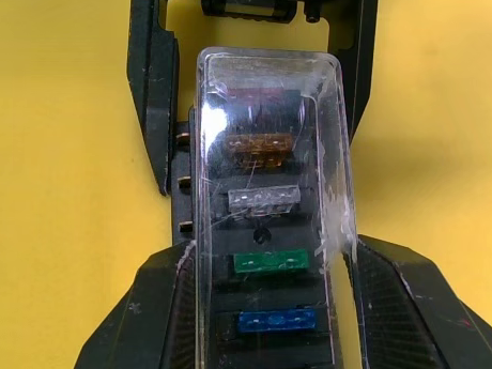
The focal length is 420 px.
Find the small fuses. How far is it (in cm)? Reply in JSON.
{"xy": [271, 261], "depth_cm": 10.1}
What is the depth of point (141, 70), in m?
0.129
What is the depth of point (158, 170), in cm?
13.1
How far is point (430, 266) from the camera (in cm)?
7.6
